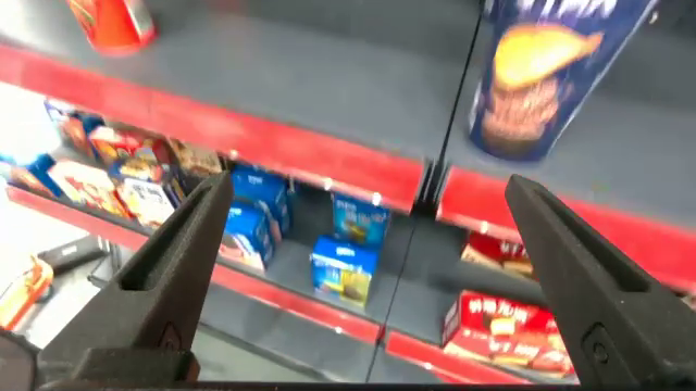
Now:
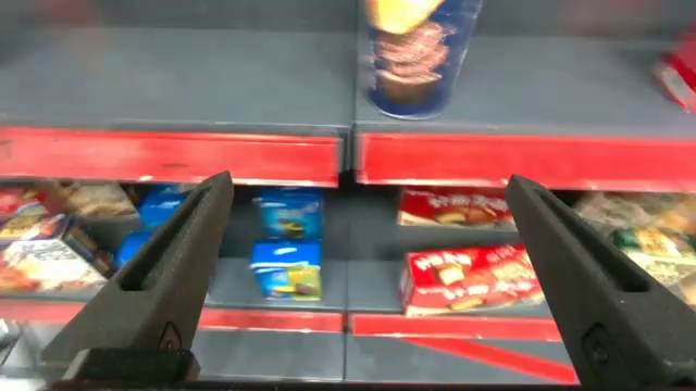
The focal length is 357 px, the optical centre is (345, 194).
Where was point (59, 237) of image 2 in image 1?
[161, 183]
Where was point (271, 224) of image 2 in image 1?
[339, 222]
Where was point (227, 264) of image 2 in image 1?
[290, 247]
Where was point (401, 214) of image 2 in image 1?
[466, 249]
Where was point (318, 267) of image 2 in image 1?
[369, 275]
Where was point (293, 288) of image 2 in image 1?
[341, 287]
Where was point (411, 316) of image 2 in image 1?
[447, 352]
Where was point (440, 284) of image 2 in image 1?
[488, 331]
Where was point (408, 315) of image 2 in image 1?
[445, 350]
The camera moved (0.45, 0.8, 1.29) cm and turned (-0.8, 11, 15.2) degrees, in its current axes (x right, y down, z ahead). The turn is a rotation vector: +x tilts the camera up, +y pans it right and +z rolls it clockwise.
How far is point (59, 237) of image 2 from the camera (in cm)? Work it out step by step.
Same point in image 1: (161, 183)
Lens distortion: small
Corrected for the turn = (161, 183) rotated by (0.8, -11, -15.2) degrees = (68, 241)
Parallax in x = 68 − 59 = 9 px, too small to triangulate
Depth ≈ 49.2 cm
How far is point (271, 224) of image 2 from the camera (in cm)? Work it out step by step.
Same point in image 1: (339, 222)
Lens distortion: small
Corrected for the turn = (339, 222) rotated by (0.8, -11, -15.2) degrees = (277, 227)
Parallax in x = 277 − 271 = 6 px, too small to triangulate
Depth ≈ 61.1 cm
